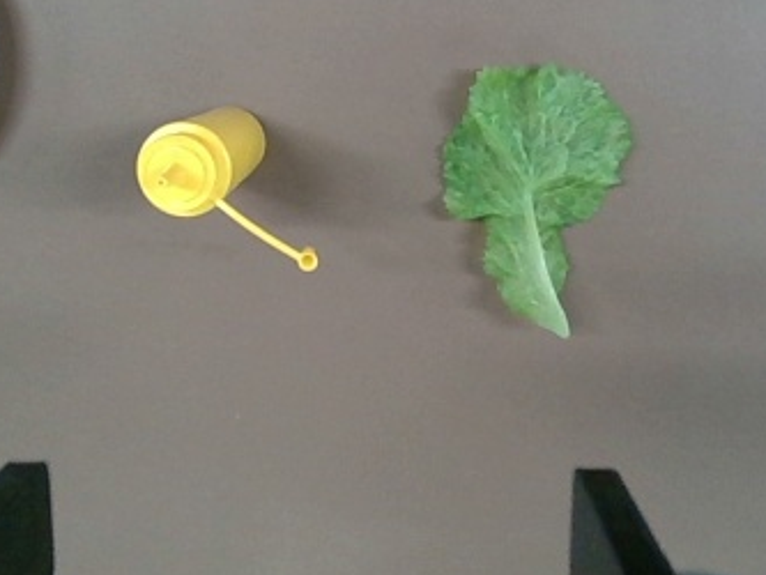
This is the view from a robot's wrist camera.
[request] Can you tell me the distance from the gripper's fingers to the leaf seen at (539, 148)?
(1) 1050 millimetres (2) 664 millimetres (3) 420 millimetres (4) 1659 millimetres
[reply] 3
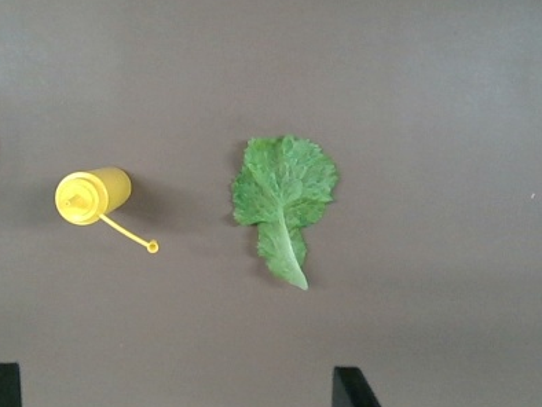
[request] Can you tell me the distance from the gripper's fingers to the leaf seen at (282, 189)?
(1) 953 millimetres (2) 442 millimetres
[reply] 2
